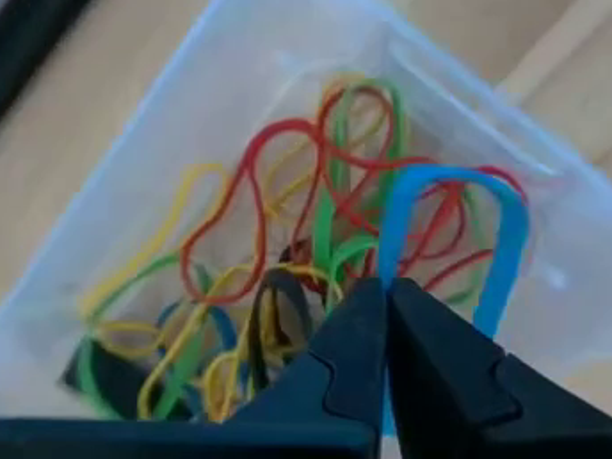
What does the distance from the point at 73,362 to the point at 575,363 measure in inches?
7.82

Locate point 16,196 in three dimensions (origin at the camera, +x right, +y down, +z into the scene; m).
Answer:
(-0.126, -0.014, 0.251)

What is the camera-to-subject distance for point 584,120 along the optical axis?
20.8 centimetres

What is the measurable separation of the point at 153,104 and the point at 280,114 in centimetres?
5.3

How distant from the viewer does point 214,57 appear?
8.96 inches

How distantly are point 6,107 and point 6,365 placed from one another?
115 millimetres

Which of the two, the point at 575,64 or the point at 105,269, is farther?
the point at 105,269

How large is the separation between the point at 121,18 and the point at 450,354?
210mm

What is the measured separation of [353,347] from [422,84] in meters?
0.161

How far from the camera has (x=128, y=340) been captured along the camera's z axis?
0.774ft

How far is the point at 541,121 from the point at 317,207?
8.9cm

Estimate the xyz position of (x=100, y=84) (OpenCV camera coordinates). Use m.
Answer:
(-0.085, -0.060, 0.238)

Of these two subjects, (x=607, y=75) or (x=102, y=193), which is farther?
(x=102, y=193)

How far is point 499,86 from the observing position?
212 millimetres

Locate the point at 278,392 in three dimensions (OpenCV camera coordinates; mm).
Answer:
(-3, 18, 65)

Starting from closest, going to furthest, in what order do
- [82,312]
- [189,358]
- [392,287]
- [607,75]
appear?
[392,287] → [607,75] → [189,358] → [82,312]

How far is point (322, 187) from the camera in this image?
22.2 cm

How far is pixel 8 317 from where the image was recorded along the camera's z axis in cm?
26.0

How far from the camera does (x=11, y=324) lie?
0.260 m

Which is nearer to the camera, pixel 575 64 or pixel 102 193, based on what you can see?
pixel 575 64

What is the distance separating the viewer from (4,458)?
3.6cm

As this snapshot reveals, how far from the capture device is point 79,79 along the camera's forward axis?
0.239m

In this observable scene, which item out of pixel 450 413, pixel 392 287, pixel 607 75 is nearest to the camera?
pixel 450 413
